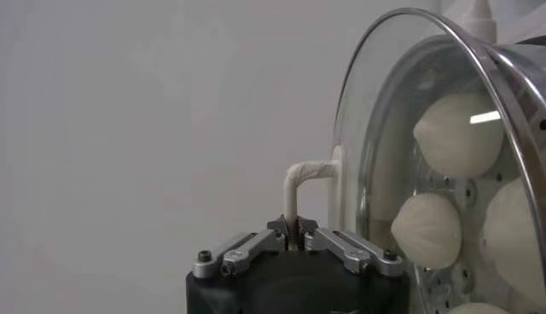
Prompt: Under 10 inches from the camera, the spot at pixel column 206, row 235?
Response: No.

Prompt: Under 10 inches from the camera, the spot at pixel column 324, row 57?
Response: No.

Prompt: Under 32 inches from the camera, the spot at pixel column 68, row 229?
Response: Yes.

Prompt: Under 50 inches from the camera, the spot at pixel column 257, row 14?
Response: Yes.

Prompt: Under 50 inches from the camera, the spot at pixel column 319, row 96?
Response: Yes.

Prompt: Under 40 inches from the camera, the spot at pixel column 254, row 116?
Response: Yes.

Prompt: Looking at this photo, what's the depth of the spot at pixel column 51, row 122? Round it. Write numbers in words.
Response: Twenty-two inches.

